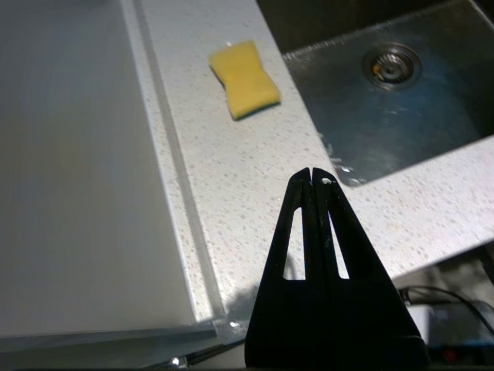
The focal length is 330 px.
Prompt: To make space for a caption beside the yellow sponge, away from the drain, should the image be padded on the left or right edge?
Response: left

Prompt: If the image is split into two equal columns numbered 0 and 1 from the left, which holds the drain, column 1 or column 0?
Response: column 1

Prompt: Which statement about distance from the camera is true: the drain is nearer or the yellow sponge is nearer?
Response: the yellow sponge is nearer

Prompt: Judging sizes from this photo as if everything were the same distance away, would you overestimate or underestimate the size of the drain relative to the yellow sponge?
Response: underestimate

